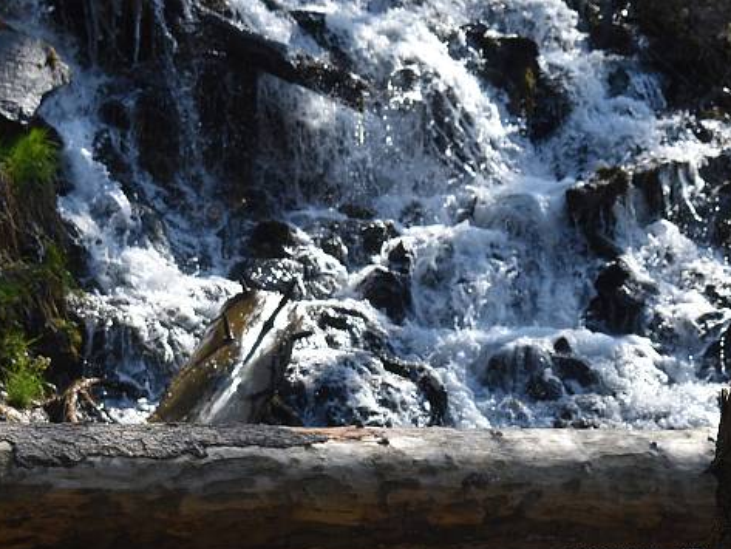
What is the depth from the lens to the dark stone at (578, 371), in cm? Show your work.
Edge pixels: (552, 364), (599, 378)
Physical span across the line of sight ≈ 31.7 cm
Apparent span = √((599 − 552)² + (378 − 364)²) = 49 px
Focal length ≈ 1380 px
Distance from the camera = focal length × physical span / apparent span = 1380 × 31.7 / 49 = 892.8 cm
